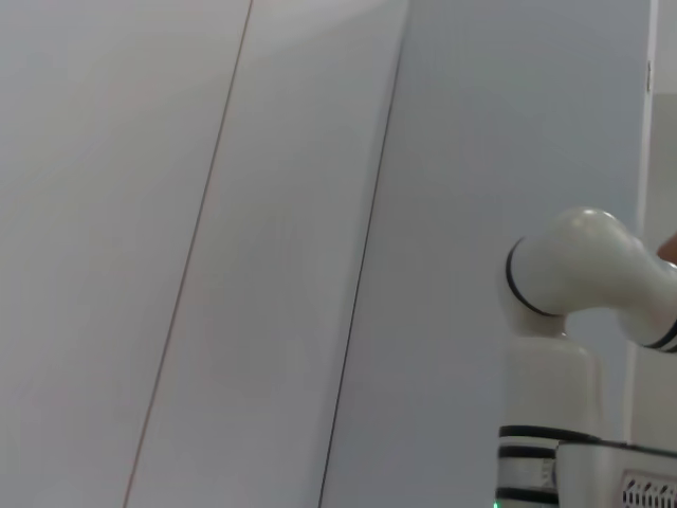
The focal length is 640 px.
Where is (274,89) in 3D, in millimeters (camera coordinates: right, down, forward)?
(-68, -200, 769)

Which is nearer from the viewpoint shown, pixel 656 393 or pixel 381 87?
pixel 381 87

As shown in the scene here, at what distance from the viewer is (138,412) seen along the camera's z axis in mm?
595

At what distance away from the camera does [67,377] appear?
523mm

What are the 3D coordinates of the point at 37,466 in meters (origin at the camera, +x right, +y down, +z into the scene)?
(-0.227, 0.161, 0.502)

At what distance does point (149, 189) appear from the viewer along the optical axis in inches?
23.51

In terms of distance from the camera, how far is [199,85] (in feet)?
2.138

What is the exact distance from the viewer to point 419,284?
0.944 meters

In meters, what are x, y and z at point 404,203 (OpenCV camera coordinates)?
(0.112, -0.083, 0.996)

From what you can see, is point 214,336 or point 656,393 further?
point 656,393

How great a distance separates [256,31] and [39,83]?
1.001ft

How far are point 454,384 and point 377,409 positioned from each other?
4.58 inches

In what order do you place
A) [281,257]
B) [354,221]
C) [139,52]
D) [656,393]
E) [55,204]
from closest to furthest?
[55,204], [139,52], [281,257], [354,221], [656,393]

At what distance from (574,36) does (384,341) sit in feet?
1.732

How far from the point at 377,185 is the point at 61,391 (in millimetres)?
623

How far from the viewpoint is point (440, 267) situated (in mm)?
937

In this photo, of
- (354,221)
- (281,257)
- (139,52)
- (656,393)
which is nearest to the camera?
(139,52)

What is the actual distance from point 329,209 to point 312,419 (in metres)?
0.290

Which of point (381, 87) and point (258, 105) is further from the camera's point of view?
point (381, 87)

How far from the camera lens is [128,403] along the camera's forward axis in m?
0.584

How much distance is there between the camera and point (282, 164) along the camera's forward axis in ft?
2.597

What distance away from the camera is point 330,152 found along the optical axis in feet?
2.937

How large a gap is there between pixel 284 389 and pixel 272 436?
0.189ft
